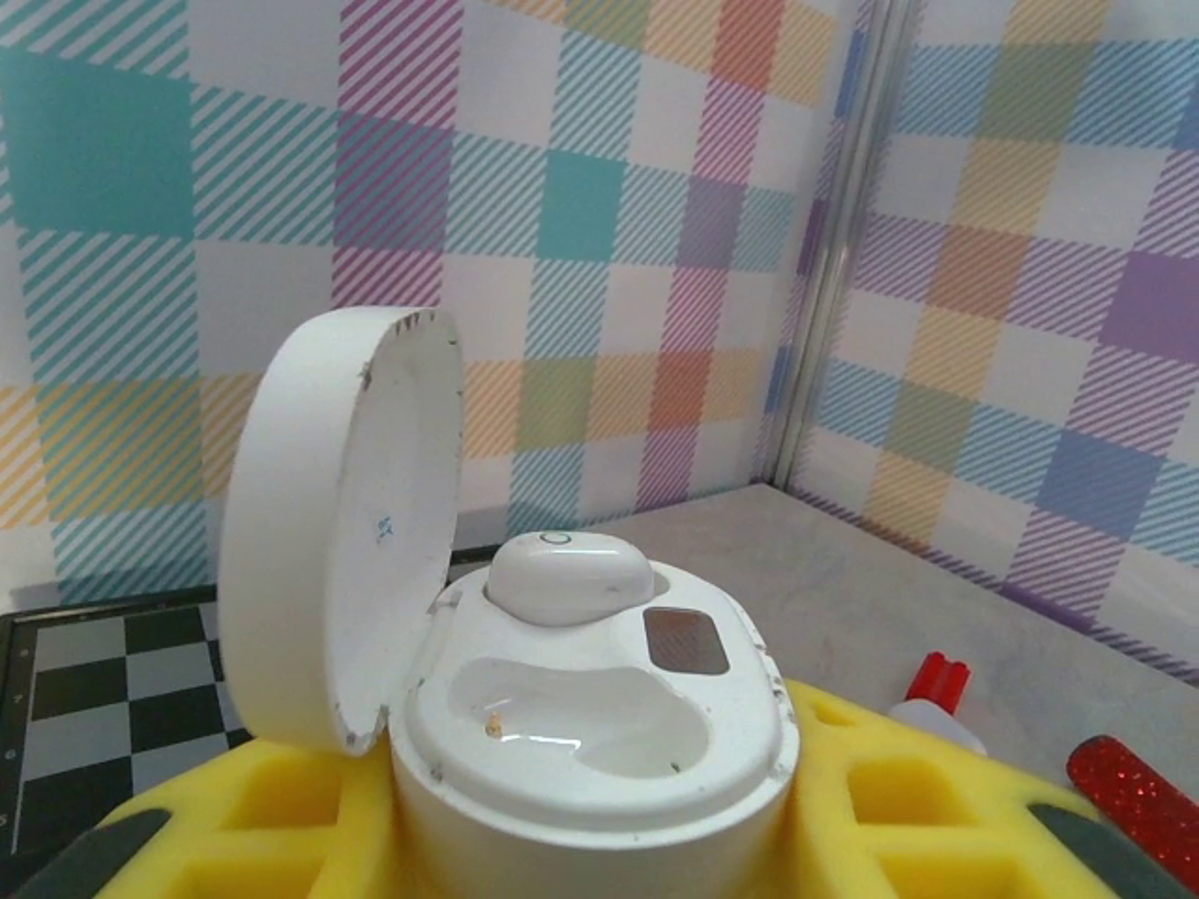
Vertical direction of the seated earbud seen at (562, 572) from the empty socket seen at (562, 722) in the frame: up
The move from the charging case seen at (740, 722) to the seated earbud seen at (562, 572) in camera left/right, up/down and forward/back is 0.7 inches to the left, 0.4 inches up and 0.8 inches forward.
